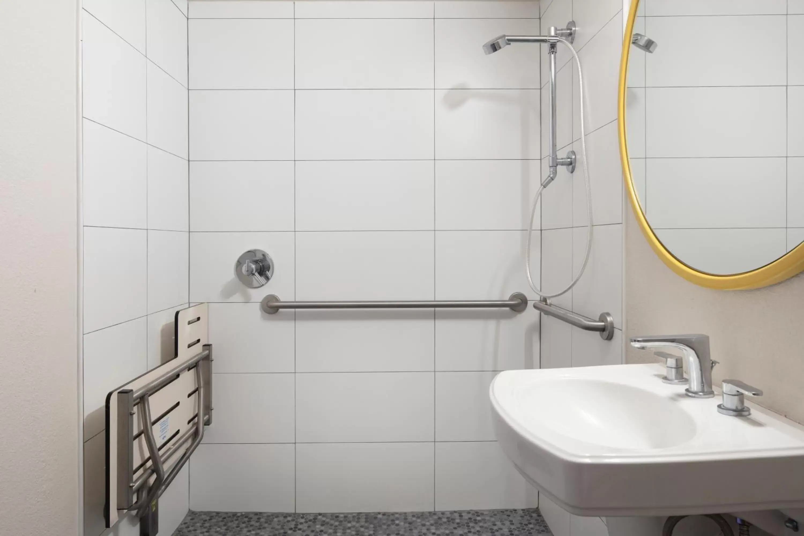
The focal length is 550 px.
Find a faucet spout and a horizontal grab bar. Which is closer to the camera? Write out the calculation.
Faucet spout: at (691, 357), depth ≈ 116.3 cm
Horizontal grab bar: at (511, 304), depth ≈ 210.2 cm
Compare the depths: 116.3 < 210.2
Answer: faucet spout
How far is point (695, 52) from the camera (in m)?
1.234
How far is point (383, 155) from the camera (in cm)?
212.6
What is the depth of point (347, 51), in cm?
211.4
